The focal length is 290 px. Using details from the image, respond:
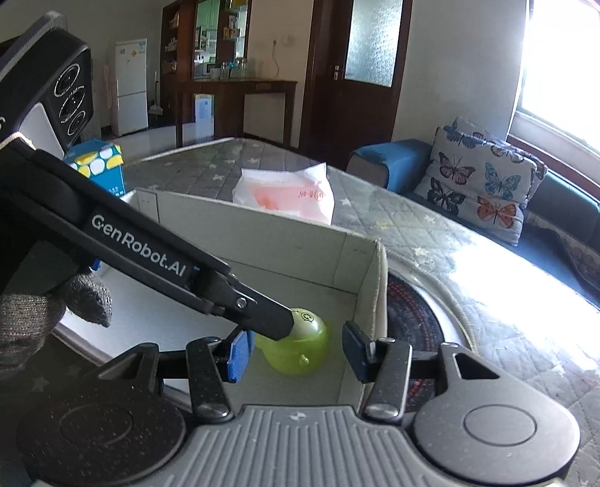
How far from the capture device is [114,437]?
4.0cm

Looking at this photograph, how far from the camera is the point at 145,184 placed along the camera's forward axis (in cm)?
48.7

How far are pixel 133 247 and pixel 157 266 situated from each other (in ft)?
0.034

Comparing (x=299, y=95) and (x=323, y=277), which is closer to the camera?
(x=323, y=277)

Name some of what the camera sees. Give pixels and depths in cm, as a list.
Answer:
- toy (304, 347): 18.1 cm
- round woven mat (415, 314): 28.4 cm

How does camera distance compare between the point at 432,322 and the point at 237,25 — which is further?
the point at 237,25

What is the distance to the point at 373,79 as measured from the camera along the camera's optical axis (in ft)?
7.013

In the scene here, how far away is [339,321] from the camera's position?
0.260 m

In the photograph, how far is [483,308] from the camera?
0.294 meters

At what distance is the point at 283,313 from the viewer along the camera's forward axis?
5.85 inches

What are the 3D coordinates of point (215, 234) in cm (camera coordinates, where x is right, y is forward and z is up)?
(-9.0, 30.3, 1.1)

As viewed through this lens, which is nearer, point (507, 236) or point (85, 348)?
point (85, 348)

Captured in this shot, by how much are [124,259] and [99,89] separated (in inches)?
188.49

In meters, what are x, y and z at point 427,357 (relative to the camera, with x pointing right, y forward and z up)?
(0.042, 0.083, -0.037)

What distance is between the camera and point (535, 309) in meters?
0.296

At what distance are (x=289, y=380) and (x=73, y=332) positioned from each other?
0.161m

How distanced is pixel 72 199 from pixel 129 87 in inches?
177.16

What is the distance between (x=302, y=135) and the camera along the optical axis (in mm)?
2496
